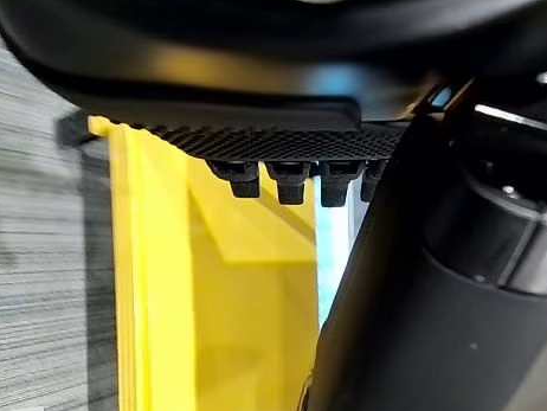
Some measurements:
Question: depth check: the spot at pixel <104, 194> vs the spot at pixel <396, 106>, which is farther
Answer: The spot at pixel <104, 194>

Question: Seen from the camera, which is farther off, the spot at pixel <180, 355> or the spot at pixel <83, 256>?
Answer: The spot at pixel <83, 256>

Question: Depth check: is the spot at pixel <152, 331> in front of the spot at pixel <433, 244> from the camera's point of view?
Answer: No

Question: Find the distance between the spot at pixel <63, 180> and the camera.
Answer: 642 mm

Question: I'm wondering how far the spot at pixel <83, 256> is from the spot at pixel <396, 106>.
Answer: 690 mm

